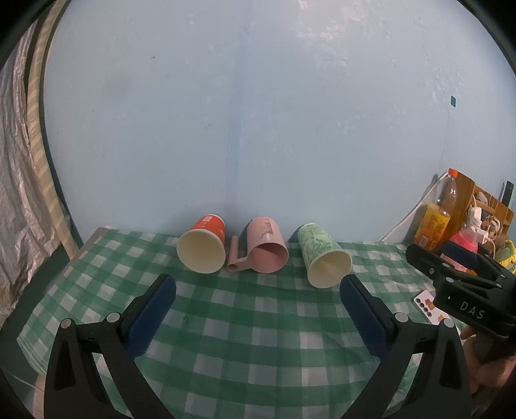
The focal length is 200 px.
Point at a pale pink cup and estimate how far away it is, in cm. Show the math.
Position in the image: (267, 253)
Edges: (257, 271), (259, 217)
Size in pixels = √((259 − 257)² + (271 − 217)²) = 54 px
Actual size ≈ 11.1 cm
Distance = focal length × actual size ÷ size in pixels = 200 × 11.1 ÷ 54 = 41.1 cm
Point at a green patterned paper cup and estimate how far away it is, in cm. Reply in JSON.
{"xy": [326, 262], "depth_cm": 34.8}
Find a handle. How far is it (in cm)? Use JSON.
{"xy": [235, 264], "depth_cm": 35.9}
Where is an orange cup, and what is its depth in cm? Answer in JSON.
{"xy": [201, 250], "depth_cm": 34.0}
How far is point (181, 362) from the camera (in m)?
0.20
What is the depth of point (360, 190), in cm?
41.3
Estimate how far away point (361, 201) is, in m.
0.43
